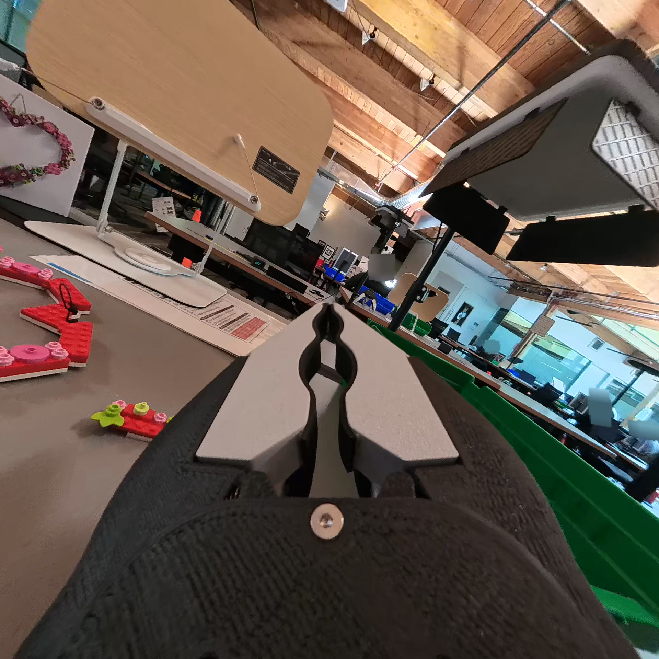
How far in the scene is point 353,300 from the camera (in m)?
1.634

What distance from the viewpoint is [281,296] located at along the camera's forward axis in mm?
1718

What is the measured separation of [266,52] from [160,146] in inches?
8.80

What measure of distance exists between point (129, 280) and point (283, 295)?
4.520 feet

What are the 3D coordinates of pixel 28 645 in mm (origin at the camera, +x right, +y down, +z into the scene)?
(-44, 46, 41)

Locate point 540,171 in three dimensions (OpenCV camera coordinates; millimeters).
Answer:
(290, -217, 380)

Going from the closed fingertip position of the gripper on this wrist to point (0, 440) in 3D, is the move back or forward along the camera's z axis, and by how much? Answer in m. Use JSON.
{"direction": "back", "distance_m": 0.023}

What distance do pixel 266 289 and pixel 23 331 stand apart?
1572 mm

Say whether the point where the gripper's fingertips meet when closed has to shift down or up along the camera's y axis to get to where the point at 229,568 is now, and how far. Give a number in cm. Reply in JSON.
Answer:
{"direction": "down", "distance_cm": 5.2}

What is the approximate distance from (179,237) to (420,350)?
1.621 m

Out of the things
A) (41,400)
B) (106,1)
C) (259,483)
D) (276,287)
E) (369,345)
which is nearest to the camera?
(259,483)

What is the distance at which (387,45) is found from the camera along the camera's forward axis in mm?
3304

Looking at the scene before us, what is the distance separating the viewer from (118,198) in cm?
422.4

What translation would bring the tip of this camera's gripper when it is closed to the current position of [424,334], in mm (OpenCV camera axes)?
(725, 49, 1957)

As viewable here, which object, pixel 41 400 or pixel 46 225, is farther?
pixel 46 225

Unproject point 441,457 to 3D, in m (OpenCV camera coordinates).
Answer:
(0.026, 0.030, 0.065)

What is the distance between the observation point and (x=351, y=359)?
97 mm

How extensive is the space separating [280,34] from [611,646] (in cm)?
529.8

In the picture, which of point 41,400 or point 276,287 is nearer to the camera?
point 41,400

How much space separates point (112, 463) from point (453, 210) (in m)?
0.585

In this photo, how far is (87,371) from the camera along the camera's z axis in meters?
0.193

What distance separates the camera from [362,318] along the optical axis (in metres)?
1.829

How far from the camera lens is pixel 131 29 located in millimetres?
330

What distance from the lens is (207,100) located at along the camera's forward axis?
379 mm

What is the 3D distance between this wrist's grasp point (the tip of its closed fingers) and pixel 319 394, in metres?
0.214

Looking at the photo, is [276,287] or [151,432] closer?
[151,432]

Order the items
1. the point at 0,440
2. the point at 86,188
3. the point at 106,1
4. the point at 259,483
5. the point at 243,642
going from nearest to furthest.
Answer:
1. the point at 243,642
2. the point at 259,483
3. the point at 0,440
4. the point at 106,1
5. the point at 86,188
